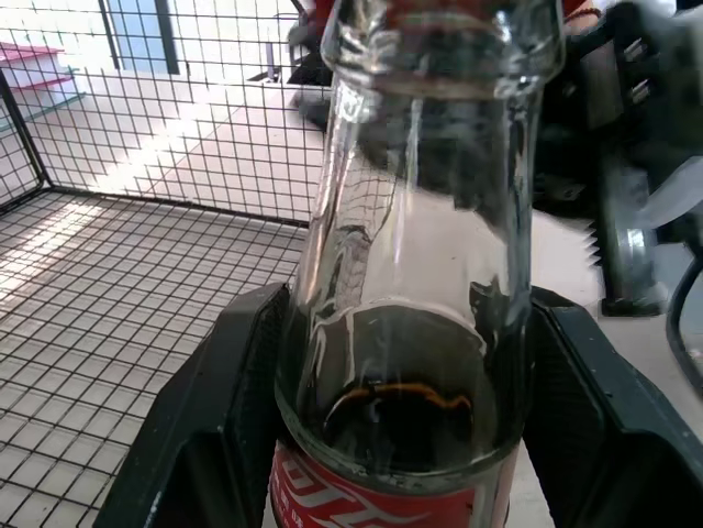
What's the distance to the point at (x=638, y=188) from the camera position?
Roughly 111mm.
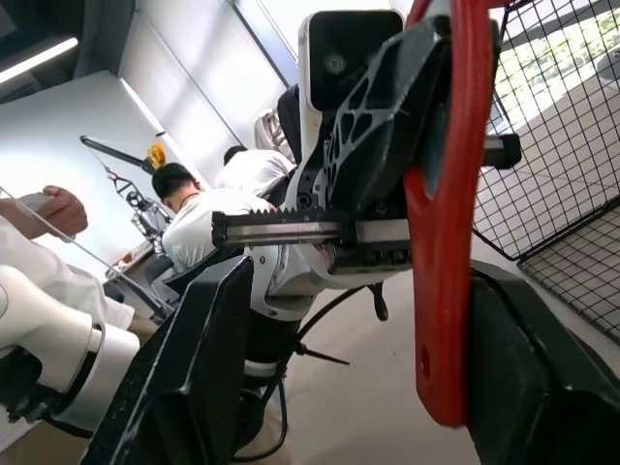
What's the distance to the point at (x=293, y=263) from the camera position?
Roughly 229mm.
